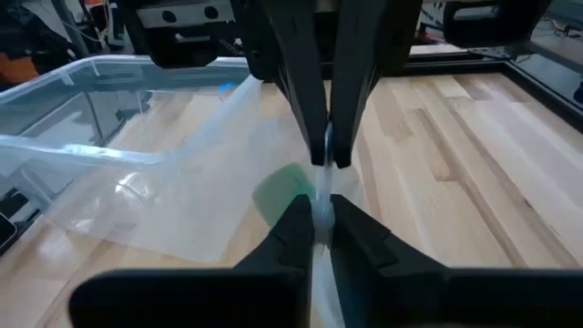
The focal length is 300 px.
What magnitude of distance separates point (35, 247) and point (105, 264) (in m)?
0.098

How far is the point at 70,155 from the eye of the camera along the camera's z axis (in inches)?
7.93

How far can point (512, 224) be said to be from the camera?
1.001ft

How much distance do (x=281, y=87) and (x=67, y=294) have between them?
0.303 metres

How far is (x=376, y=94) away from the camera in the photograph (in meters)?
0.558

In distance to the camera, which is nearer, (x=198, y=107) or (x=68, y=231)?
(x=68, y=231)

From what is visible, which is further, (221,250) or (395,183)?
(395,183)

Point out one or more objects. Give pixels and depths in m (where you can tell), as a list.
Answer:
- green bandage [284,193]
- clear plastic container [82,108]
- wooden table [474,156]: 0.396 m

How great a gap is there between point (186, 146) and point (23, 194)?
262 mm

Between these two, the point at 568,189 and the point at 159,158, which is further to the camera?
the point at 568,189

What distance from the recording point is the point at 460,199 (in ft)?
1.111

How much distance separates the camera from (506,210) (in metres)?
0.321

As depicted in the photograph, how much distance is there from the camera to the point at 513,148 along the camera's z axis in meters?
0.402

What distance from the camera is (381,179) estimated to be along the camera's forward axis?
1.225 ft

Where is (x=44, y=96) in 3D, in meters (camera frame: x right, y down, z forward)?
(-0.275, -0.074, 0.327)

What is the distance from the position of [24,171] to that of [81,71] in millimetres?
150

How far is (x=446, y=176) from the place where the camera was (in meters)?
0.370

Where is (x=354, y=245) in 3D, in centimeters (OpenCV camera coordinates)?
(1.6, 2.0, 7.3)
